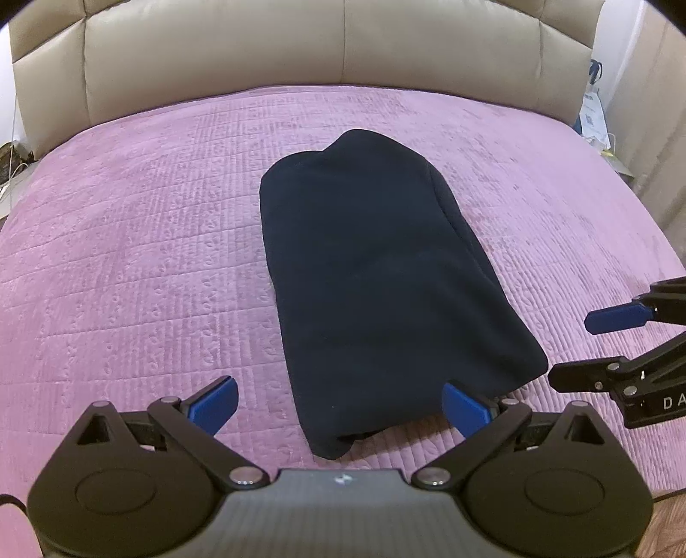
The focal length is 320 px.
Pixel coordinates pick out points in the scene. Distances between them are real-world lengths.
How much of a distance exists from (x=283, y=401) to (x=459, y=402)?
0.494 feet

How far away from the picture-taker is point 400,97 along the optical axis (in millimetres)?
621

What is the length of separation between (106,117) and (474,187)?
2.647 ft

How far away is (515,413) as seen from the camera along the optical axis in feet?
0.267

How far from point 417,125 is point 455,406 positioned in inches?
21.83

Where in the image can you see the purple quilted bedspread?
(128, 258)

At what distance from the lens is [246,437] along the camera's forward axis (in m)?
0.205

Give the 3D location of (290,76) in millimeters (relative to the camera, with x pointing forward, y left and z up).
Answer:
(571, 134, 475)

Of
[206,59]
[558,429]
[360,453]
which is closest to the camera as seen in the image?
[558,429]

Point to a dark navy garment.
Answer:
[377, 275]

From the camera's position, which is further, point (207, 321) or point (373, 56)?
point (373, 56)

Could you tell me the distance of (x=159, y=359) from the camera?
9.14 inches

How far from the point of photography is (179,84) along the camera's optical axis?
0.509 meters

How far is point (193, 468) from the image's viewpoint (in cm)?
5.4

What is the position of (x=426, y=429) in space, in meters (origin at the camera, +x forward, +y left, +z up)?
(0.220, -0.056, -0.100)

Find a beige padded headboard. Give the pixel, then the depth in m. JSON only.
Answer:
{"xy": [300, 47], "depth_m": 0.522}

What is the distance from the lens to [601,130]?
39.20 inches

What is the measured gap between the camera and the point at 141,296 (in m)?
0.266

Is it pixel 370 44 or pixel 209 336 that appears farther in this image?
pixel 370 44
